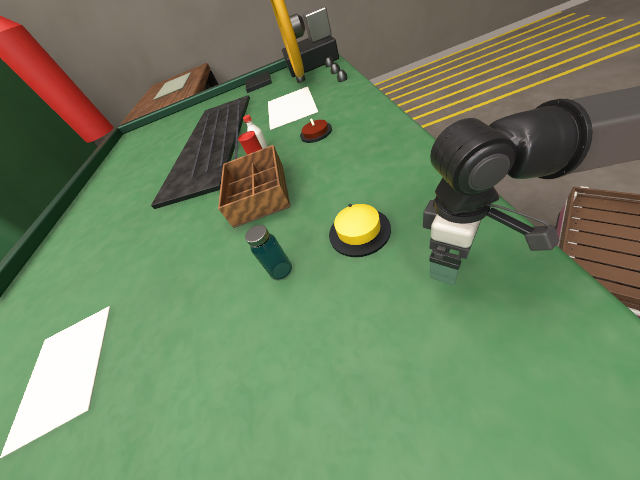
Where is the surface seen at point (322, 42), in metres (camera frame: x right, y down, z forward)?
(0.014, -1.081, 1.444)

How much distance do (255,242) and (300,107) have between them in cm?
91.8

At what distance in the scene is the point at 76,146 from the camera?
2.529 meters

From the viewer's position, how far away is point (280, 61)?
165.6cm

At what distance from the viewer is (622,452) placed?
29.7 centimetres

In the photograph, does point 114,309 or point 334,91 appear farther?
point 334,91

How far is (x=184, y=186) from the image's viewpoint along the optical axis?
0.982 m

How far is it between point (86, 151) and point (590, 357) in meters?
3.665

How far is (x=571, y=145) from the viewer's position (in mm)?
285

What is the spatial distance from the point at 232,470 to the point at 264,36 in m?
3.572

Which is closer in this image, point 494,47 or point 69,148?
point 69,148

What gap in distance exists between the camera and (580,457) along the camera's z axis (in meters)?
0.303

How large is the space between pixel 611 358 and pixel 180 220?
1.024 m

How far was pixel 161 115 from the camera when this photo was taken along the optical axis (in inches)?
68.37

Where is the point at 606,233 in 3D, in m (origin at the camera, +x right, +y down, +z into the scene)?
(1.124, -0.025, 1.035)

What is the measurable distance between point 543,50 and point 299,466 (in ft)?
12.557

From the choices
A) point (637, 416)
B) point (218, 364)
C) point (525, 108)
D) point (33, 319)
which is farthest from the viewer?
point (525, 108)

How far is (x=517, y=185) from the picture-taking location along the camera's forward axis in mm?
1638

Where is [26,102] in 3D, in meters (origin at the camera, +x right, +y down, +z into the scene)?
(-2.448, -1.147, 2.201)

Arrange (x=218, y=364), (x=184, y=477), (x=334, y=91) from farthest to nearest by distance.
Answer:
(x=334, y=91) > (x=218, y=364) > (x=184, y=477)

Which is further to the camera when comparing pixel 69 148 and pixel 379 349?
pixel 69 148

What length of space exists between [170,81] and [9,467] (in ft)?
10.483

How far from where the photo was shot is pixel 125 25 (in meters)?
2.587
